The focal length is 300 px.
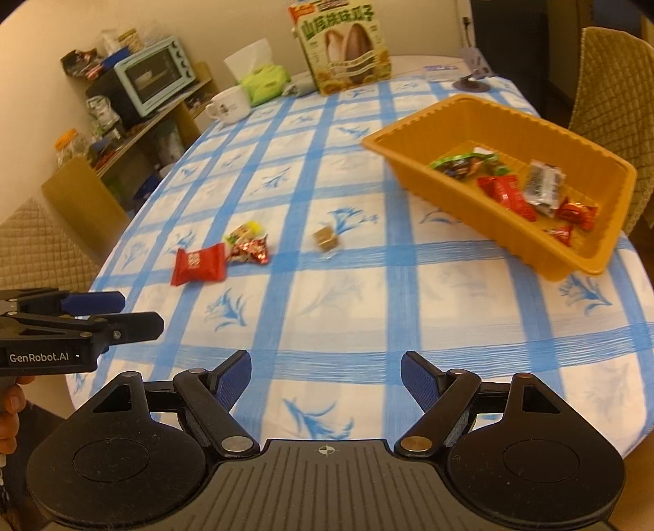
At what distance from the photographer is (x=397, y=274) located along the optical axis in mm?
276

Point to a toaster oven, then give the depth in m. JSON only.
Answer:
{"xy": [151, 80], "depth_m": 0.982}

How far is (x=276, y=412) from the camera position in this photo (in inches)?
8.90

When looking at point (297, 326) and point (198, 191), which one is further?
point (198, 191)

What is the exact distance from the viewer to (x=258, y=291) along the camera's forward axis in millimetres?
307

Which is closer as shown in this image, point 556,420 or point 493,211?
point 556,420

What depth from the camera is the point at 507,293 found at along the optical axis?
0.232 meters

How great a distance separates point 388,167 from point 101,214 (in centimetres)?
100.4

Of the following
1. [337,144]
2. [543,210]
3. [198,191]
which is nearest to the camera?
[543,210]

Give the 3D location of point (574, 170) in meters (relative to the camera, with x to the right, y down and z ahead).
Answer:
(0.302, -0.137, 0.262)

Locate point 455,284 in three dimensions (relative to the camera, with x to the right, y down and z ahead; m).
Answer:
(0.114, 0.001, 0.253)

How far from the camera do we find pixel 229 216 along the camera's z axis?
406mm

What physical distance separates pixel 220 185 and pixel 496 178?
1.359 feet

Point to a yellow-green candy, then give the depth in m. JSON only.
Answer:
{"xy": [245, 230], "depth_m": 0.359}

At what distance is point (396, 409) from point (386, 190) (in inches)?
9.85

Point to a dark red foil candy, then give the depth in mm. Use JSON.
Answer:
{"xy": [250, 249], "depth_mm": 330}

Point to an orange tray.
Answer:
[413, 157]

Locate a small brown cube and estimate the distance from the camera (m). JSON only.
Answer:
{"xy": [324, 239], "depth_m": 0.312}

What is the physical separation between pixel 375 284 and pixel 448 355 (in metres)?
0.093

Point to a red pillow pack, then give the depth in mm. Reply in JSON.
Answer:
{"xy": [199, 263], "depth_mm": 327}

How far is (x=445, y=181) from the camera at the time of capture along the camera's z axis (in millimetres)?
239

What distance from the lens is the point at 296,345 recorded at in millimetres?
259

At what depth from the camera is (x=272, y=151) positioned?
0.500 m
